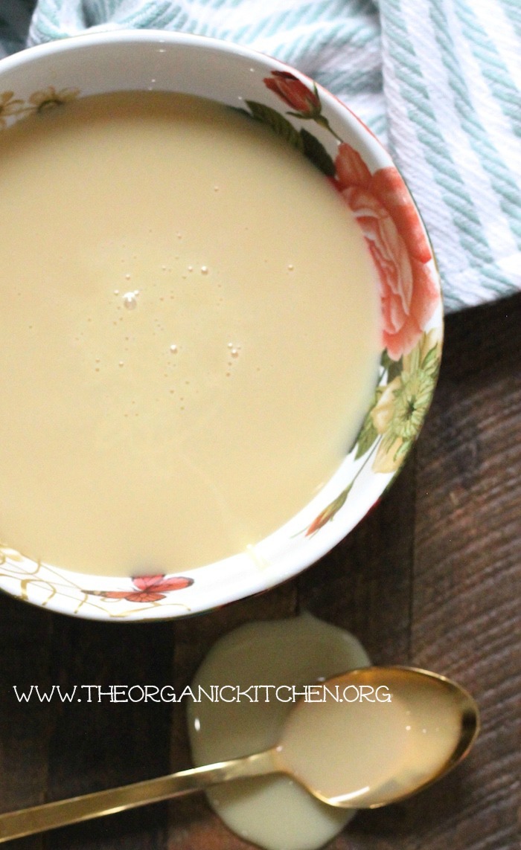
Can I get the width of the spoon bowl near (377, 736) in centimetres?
4.0 cm
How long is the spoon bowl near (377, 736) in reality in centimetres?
6.0 cm
